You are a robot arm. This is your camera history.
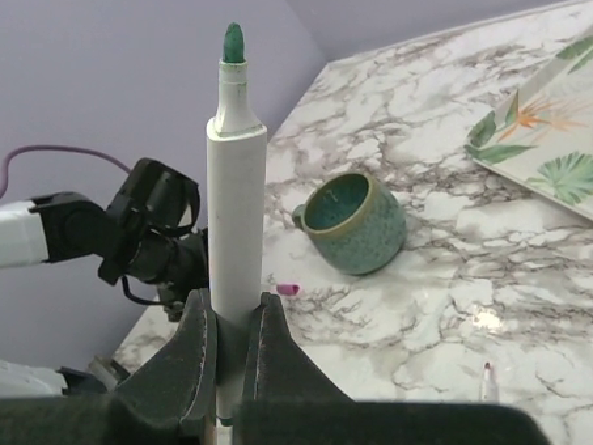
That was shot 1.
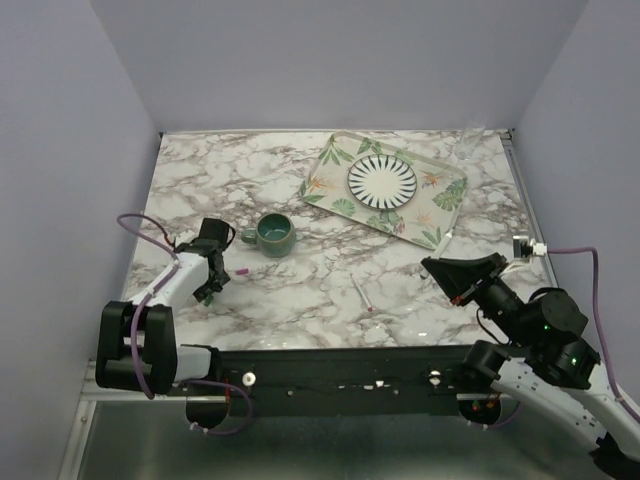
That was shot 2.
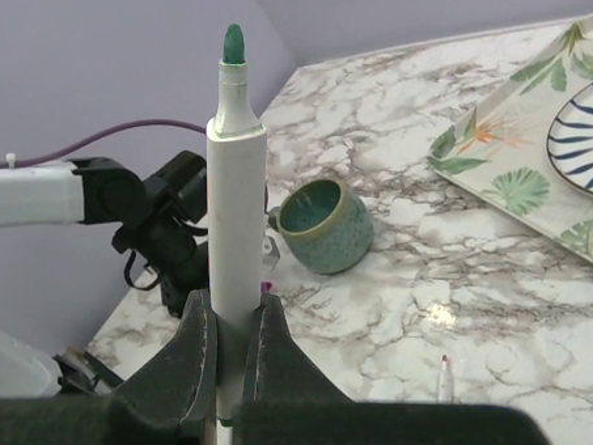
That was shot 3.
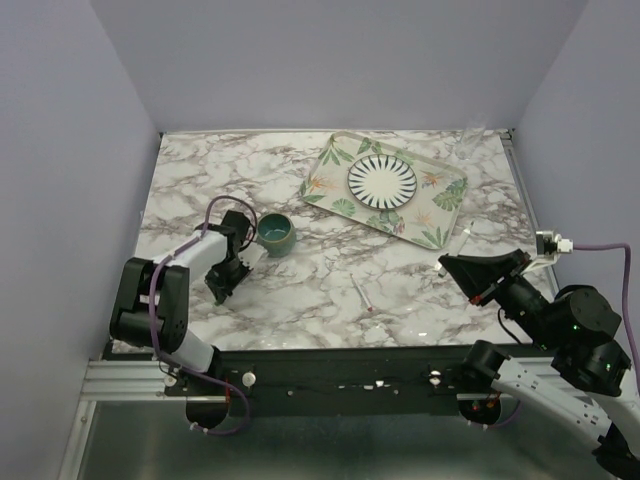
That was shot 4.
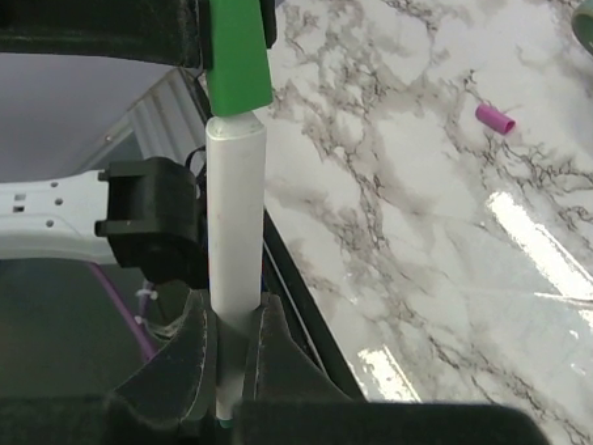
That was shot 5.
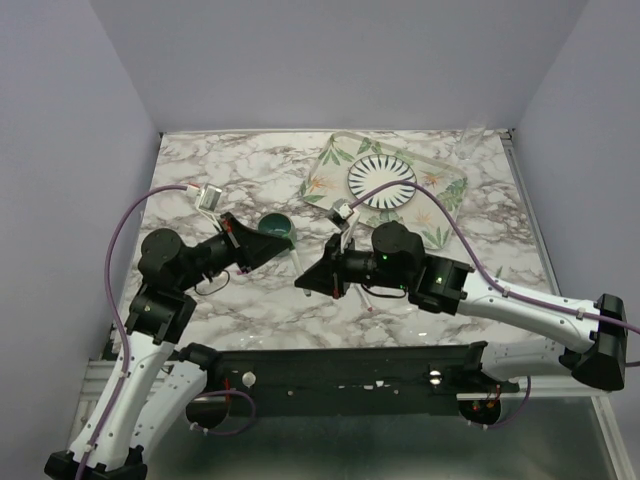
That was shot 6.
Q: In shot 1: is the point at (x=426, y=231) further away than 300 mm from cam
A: yes
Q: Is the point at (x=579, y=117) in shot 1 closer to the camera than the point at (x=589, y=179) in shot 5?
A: no
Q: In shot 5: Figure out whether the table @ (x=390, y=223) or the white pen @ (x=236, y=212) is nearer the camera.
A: white pen
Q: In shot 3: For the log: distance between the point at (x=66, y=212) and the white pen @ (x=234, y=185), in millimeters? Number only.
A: 448
